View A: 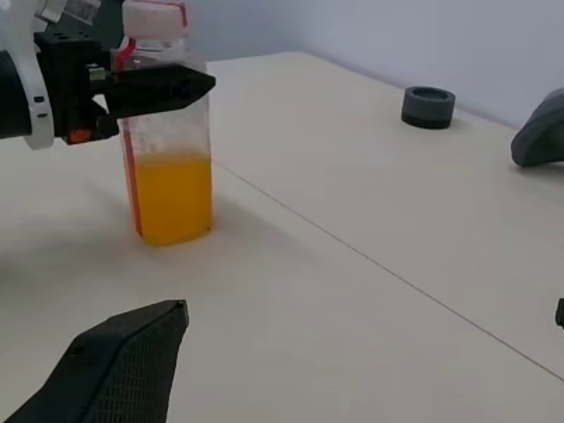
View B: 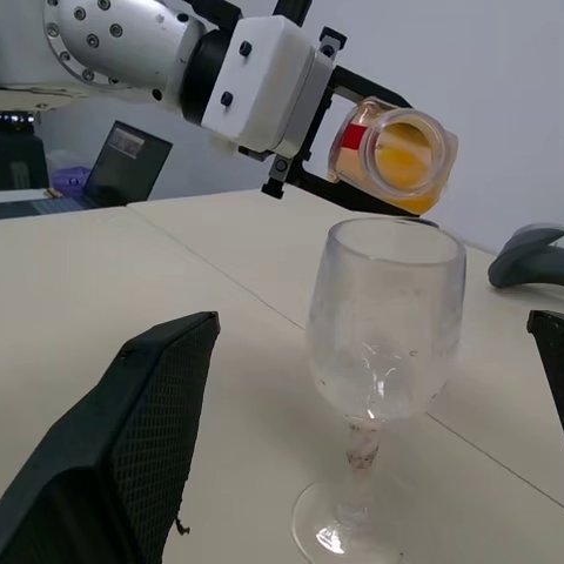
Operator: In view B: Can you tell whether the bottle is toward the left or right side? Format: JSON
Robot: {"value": "right"}
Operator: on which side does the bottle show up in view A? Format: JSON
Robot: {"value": "left"}
